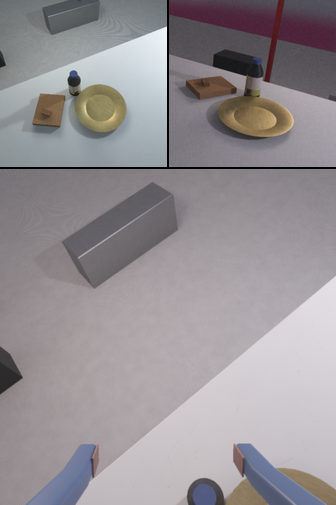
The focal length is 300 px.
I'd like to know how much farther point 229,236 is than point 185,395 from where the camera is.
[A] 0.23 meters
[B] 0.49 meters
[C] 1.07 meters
B
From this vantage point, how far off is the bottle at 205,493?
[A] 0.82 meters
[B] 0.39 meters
B
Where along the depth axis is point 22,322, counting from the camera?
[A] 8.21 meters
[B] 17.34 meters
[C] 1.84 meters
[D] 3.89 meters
C
